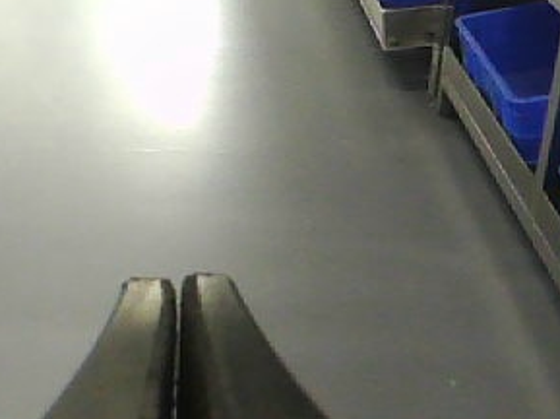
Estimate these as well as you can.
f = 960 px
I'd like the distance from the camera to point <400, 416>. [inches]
59 inches
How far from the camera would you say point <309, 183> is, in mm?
2058 millimeters
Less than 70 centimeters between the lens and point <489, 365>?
nope
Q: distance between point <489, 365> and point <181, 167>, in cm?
80 centimeters
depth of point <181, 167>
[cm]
209 centimeters
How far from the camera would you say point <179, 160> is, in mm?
2111 millimeters
